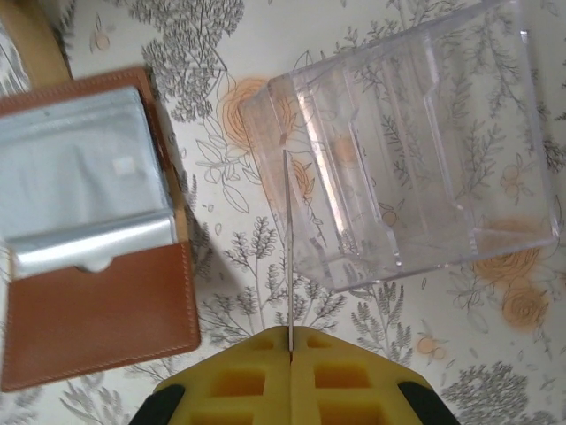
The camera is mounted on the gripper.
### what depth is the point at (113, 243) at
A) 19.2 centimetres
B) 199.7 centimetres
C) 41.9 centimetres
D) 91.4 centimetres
A

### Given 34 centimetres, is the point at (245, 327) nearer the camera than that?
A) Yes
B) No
A

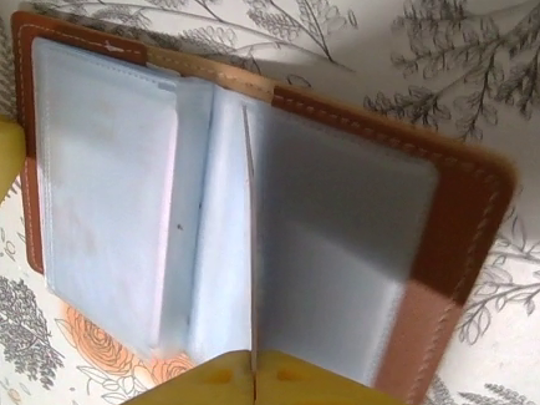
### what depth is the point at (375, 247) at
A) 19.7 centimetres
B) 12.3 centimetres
B

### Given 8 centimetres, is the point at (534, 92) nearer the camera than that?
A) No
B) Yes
A

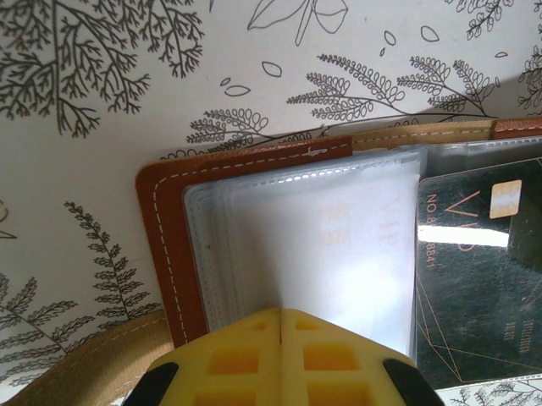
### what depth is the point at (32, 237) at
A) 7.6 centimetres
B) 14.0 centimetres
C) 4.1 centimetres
A

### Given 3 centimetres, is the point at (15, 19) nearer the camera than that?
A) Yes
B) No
B

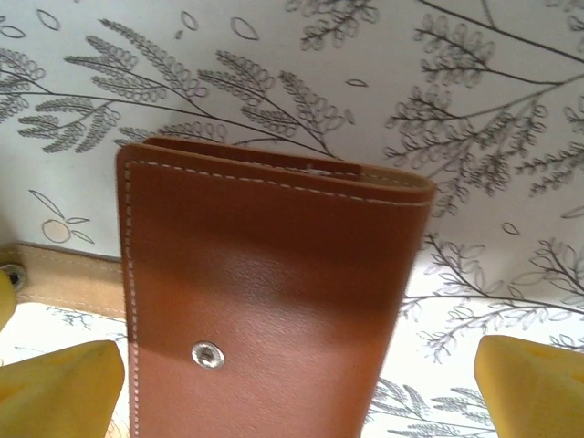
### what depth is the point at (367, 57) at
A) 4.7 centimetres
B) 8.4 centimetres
B

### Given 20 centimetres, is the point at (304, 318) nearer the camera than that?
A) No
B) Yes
B

